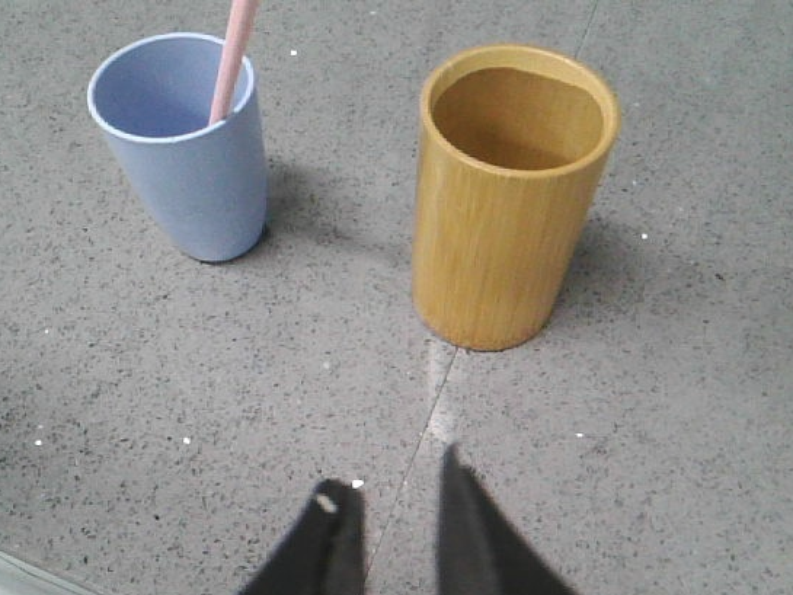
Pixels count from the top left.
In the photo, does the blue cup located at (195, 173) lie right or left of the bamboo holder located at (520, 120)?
Left.
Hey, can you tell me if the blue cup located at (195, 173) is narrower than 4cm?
No.
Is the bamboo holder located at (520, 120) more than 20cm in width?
No.
